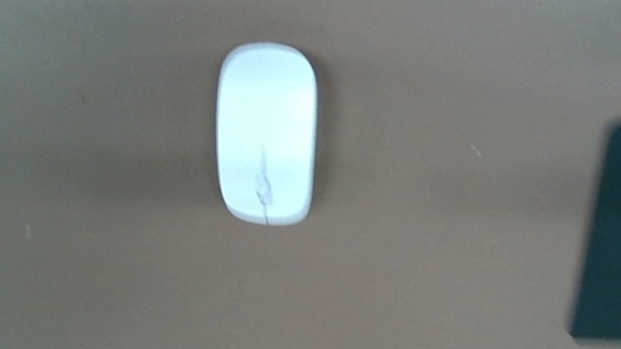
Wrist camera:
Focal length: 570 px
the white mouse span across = 2.4 inches
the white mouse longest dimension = 4.6 inches
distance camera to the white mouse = 13.1 inches
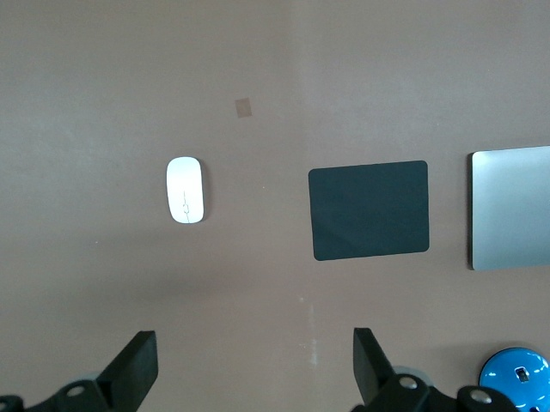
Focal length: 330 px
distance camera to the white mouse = 21.9 inches
